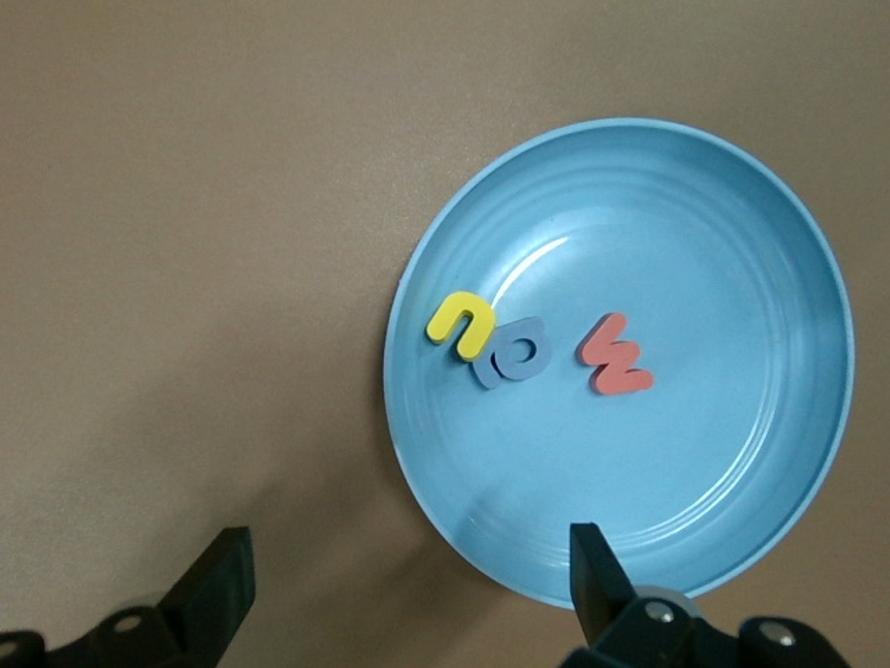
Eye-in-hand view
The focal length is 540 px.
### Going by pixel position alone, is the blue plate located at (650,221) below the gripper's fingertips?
No.

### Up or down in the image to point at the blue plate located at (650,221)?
Should be up.

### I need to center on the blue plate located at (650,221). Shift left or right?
Looks like right.

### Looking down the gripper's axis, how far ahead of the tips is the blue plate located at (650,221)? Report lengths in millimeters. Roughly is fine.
Approximately 77 mm.

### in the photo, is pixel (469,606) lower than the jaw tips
Yes.

